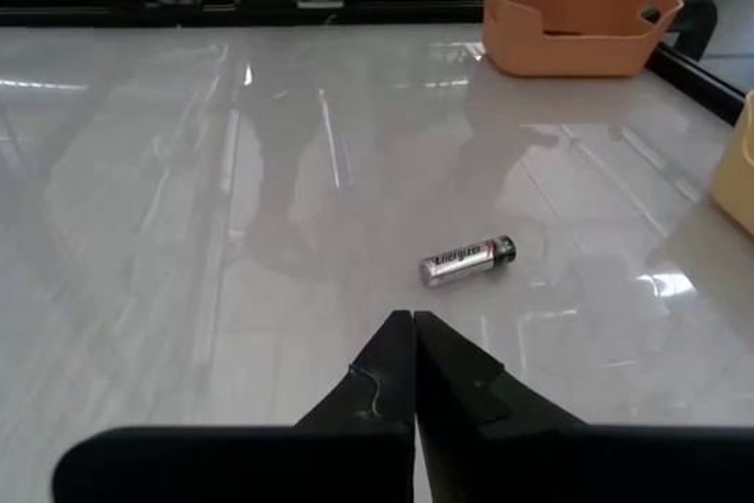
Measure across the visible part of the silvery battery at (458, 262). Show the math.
Real size ≈ 4.9 cm
Edges: (421, 274), (514, 246)
Size in pixels = √((514 - 421)² + (274 - 246)²) = 97 px
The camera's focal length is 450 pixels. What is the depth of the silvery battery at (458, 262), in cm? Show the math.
Depth = focal length × real size / size in pixels = 450 × 4.9 / 97 = 22.7 cm
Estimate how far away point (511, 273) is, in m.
0.228
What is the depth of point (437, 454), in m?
0.077
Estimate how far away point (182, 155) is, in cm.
30.0
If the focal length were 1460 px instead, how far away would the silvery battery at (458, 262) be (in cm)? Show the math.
Depth = focal length × real size / size in pixels = 1460 × 4.9 / 97 = 73.8 cm
